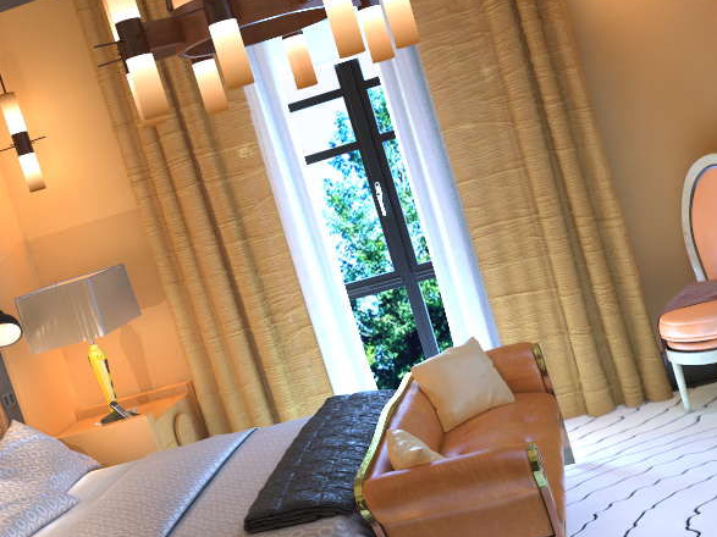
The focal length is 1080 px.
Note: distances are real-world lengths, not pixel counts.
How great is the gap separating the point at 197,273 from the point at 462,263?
1.41m

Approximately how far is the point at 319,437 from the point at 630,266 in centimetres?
198

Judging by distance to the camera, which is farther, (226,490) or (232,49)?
(226,490)

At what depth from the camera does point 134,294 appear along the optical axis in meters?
6.06

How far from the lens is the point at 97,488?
4891 millimetres

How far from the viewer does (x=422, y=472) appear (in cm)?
350

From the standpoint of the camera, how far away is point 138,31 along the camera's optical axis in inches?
138

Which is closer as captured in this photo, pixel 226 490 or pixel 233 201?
pixel 226 490

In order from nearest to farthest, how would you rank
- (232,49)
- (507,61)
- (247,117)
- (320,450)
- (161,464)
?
1. (232,49)
2. (320,450)
3. (161,464)
4. (507,61)
5. (247,117)

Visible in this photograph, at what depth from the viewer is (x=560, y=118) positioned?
530 centimetres

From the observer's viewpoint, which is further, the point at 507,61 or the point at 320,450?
the point at 507,61

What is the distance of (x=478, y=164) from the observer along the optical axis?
18.0ft

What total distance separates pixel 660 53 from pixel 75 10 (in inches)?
121

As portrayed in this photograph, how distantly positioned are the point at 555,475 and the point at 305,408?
2.27 metres

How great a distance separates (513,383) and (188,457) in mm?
1485

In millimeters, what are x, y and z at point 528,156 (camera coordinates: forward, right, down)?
(5363, 841, -553)

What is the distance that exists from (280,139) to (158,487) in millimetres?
2139

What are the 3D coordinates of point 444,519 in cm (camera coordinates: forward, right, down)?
(354, 28, 83)

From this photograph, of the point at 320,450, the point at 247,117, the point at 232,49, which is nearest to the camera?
the point at 232,49

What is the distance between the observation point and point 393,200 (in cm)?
599

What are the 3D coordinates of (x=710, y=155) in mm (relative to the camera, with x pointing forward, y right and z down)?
(5249, 1708, -548)

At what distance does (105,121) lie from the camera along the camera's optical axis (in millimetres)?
5931

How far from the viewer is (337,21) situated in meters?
3.37
